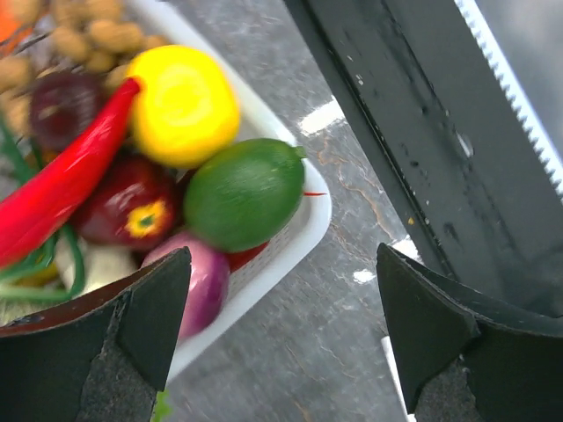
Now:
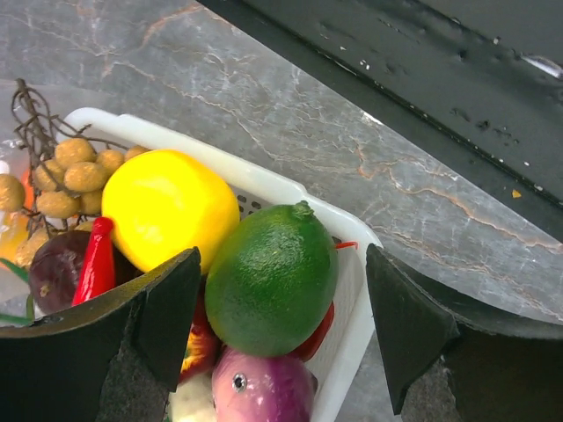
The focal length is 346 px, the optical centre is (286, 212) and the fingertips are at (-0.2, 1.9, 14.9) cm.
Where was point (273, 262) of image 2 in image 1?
[267, 177]
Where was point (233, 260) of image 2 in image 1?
[232, 164]
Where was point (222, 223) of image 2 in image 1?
[227, 135]
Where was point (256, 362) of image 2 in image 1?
[202, 251]
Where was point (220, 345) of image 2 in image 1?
[176, 228]
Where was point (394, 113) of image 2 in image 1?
[361, 126]
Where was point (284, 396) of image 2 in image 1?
[212, 287]
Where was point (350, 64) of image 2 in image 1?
[349, 73]
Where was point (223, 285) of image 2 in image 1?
[215, 179]
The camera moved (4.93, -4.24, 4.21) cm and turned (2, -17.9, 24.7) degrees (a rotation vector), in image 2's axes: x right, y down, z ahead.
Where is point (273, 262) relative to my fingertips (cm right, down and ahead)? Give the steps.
Match in image 1: (267, 177)
Lens distortion: small
Without the rotation = (267, 177) rotated by (-2, 17.9, -24.7) degrees = (363, 176)
Shift in x = 363 - 273 = 90 px
Pixels from centre = 363 - 286 = 77 px
Depth = (focal length * move right - pixels from centre * move ahead) / shift = (346 * 4.93 - 77 * 4.21) / 90 = (1705.78 - 324.17) / 90 = 1381.61 / 90 = 15.4 cm
Right of the camera = (x - centre x) * depth / focal length = (273 - 286) * 15.4 / 346 = -0.6 cm
Down from the camera = (y - centre y) * depth / focal length = (262 - 212) * 15.4 / 346 = 2.2 cm
Offset = (right, down, depth) - fingertips = (-0.6, 2.2, 15.4) - (-0.2, 1.9, 14.9) = (-0.4, 0.3, 0.5) cm
Between the fingers? yes
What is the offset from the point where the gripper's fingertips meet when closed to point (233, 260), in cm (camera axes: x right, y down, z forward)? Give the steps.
Match in image 1: (232, 164)
Lens distortion: small
Without the rotation = (232, 164) rotated by (-2, 17.9, -24.7) degrees = (325, 180)
Shift in x = 325 - 233 = 92 px
Pixels from centre = 325 - 286 = 39 px
Depth = (focal length * move right - pixels from centre * move ahead) / shift = (346 * 4.93 - 39 * 4.21) / 92 = (1705.78 - 164.19) / 92 = 1541.59 / 92 = 16.8 cm
Right of the camera = (x - centre x) * depth / focal length = (233 - 286) * 16.8 / 346 = -2.6 cm
Down from the camera = (y - centre y) * depth / focal length = (260 - 212) * 16.8 / 346 = 2.3 cm
Offset = (right, down, depth) - fingertips = (-2.6, 2.3, 16.8) - (-0.2, 1.9, 14.9) = (-2.4, 0.4, 1.9) cm
Between the fingers? maybe
